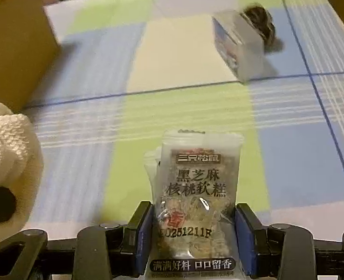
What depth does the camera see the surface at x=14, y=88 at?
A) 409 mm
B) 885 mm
A
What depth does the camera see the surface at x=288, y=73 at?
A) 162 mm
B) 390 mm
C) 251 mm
B
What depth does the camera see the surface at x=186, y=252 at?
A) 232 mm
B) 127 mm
B
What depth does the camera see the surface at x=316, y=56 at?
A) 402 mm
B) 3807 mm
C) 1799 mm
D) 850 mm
A
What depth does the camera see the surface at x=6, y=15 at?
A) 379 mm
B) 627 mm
A
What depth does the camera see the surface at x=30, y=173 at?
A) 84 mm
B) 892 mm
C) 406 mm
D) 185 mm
D
